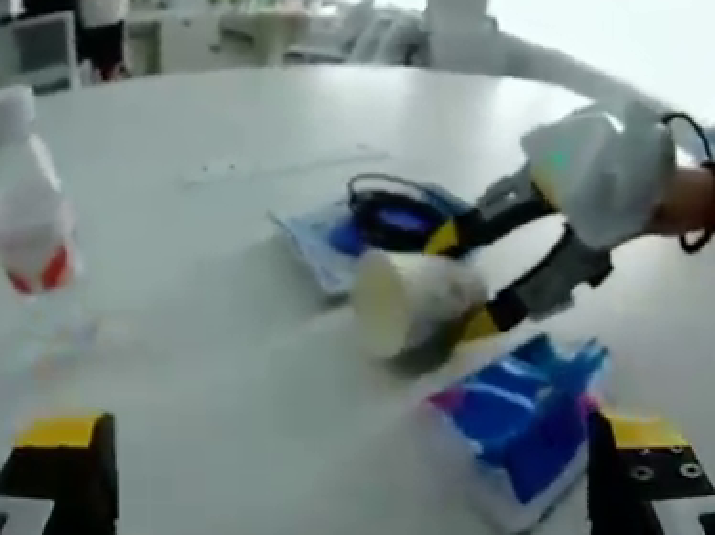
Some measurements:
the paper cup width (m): 0.080
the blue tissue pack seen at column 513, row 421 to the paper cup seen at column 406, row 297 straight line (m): 0.101
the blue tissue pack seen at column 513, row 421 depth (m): 0.212
